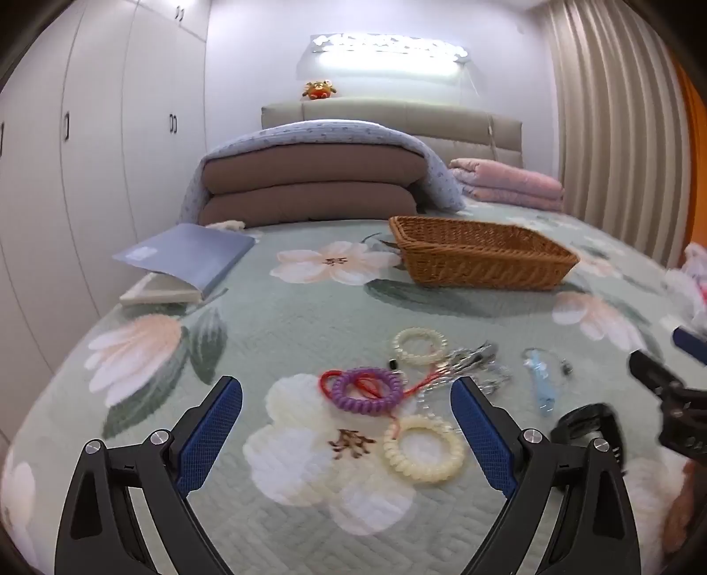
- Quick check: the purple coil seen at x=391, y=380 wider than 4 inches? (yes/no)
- No
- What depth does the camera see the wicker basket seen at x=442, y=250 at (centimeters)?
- 29.8 centimeters
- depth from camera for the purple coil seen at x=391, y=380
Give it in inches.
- 8.0 inches
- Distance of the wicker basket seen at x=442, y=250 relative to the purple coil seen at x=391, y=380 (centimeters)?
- 17.1 centimeters
